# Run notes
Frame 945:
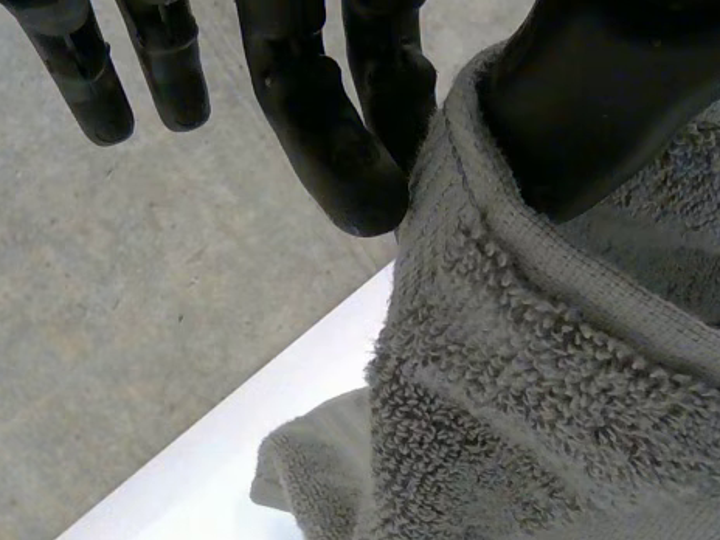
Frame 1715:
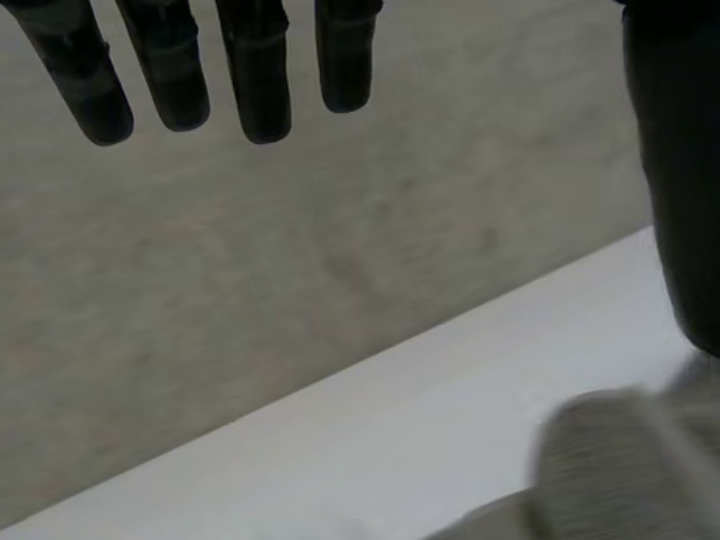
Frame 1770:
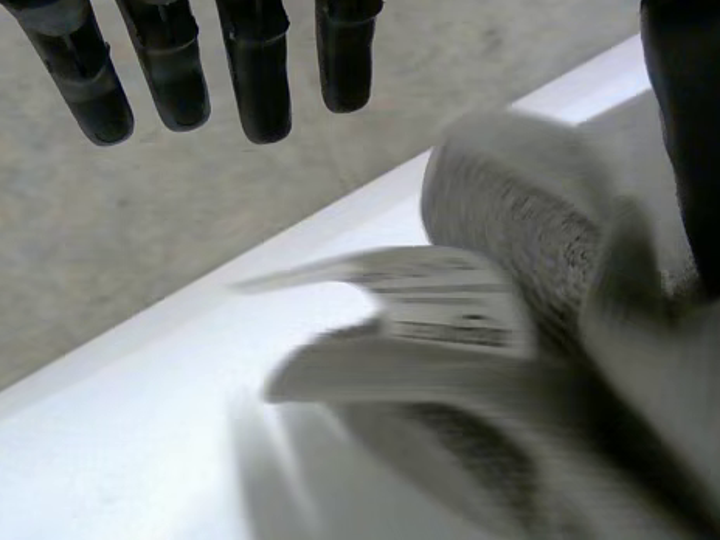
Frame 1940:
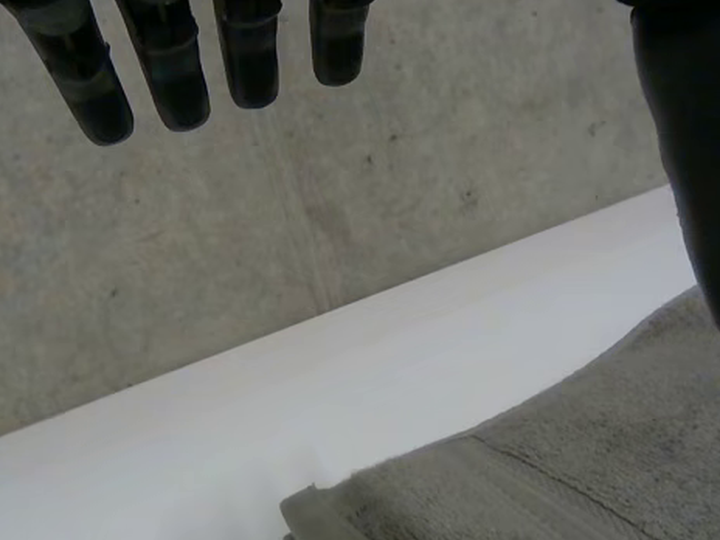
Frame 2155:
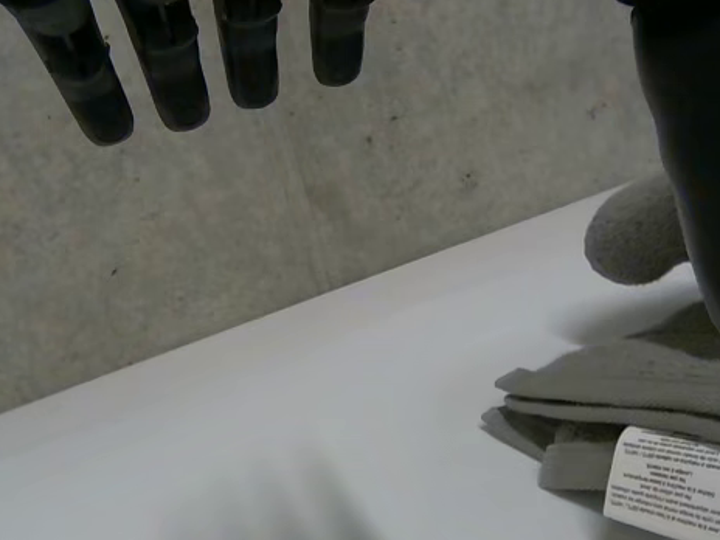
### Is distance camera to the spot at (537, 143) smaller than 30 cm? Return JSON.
{"result": false}

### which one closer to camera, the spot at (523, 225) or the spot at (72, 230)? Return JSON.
{"result": "spot at (72, 230)"}

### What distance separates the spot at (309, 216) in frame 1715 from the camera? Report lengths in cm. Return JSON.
{"result_cm": 67.9}

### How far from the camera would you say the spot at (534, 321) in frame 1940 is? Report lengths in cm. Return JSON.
{"result_cm": 47.7}

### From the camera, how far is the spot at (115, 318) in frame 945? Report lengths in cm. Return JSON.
{"result_cm": 62.8}

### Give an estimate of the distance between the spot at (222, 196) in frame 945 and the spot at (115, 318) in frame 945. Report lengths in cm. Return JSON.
{"result_cm": 17.1}

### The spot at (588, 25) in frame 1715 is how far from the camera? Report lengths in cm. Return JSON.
{"result_cm": 78.1}

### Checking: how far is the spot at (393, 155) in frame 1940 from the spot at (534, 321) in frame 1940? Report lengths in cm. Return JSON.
{"result_cm": 31.3}

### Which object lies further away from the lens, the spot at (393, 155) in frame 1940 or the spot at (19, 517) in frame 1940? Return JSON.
{"result": "spot at (393, 155) in frame 1940"}

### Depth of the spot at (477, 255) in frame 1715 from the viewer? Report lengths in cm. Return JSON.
{"result_cm": 74.4}

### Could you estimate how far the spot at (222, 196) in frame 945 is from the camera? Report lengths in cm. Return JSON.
{"result_cm": 66.6}

